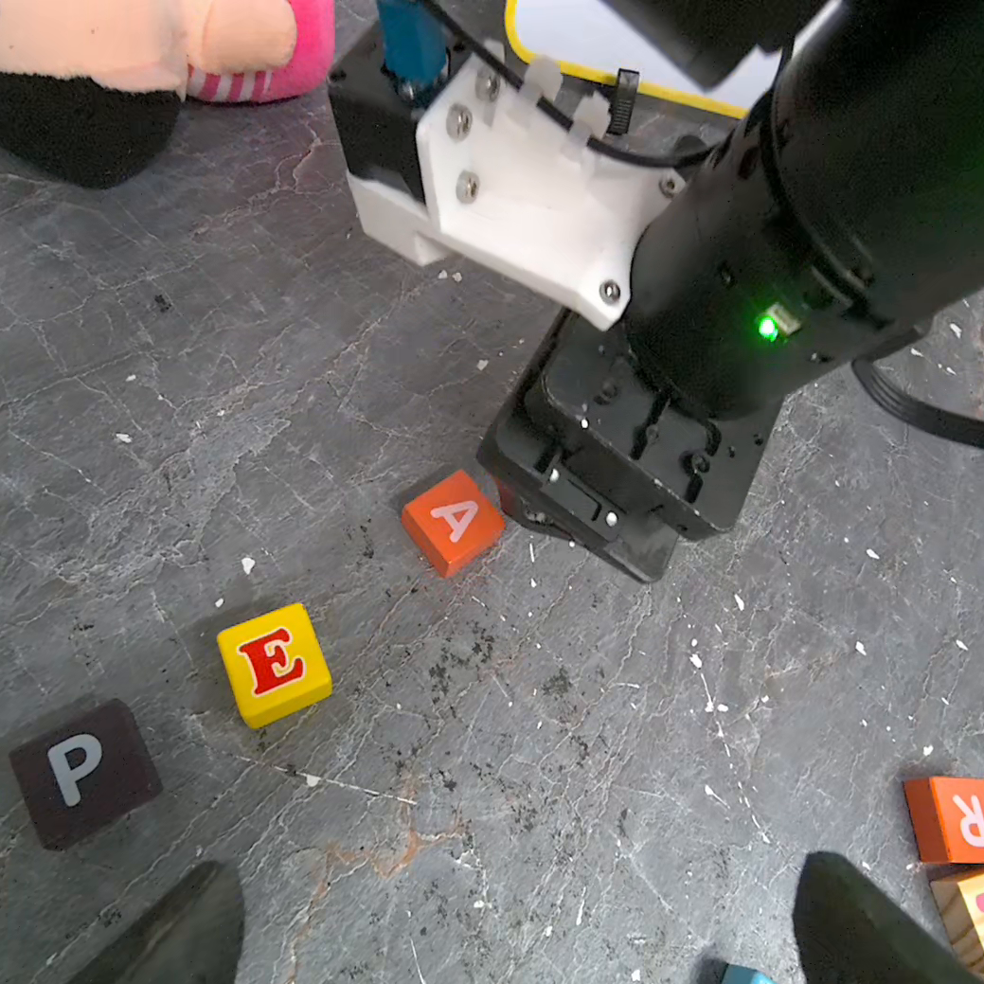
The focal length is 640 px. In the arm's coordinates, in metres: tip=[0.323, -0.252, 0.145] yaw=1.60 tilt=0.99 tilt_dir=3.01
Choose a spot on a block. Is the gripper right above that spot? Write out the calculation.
Block: at (453, 522)
Where the gripper would land: (431, 907)
Offset right in the image: about 0.000 m
Offset up in the image: about 0.128 m
Image right, in the arm's axes = (cos(yaw), sin(yaw)) = (cos(1.60), sin(1.60)) = (-0.029, 1.000)
Image up, in the arm's axes = (-sin(yaw), cos(yaw)) = (-1.000, -0.029)
Move = offset right * image right + offset up * image up = 0.000 * (-0.029, 1.000) + 0.128 * (-1.000, -0.029) = (-0.128, -0.004) m
Goal = tip + move = (0.323, -0.252) + (-0.128, -0.004) = (0.195, -0.256) m
Length of the move = sqrt((-0.128)^2 + (-0.004)^2) = 0.128 m
Lined up (within 0.02 m)? 0.128 >= 0.02, so no
